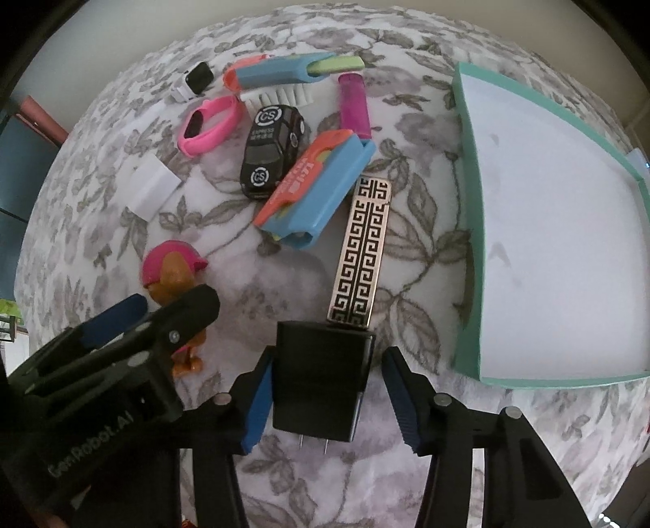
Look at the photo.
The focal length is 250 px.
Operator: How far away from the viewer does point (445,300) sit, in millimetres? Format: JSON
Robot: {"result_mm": 124}
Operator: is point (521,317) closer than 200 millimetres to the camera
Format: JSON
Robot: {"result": true}
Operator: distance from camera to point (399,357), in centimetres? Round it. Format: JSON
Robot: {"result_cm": 11}
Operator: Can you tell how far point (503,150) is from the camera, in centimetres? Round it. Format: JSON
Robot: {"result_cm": 13}
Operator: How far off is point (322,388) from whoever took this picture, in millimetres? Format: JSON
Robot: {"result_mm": 101}
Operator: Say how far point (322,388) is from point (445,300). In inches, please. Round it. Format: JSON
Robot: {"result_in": 3}
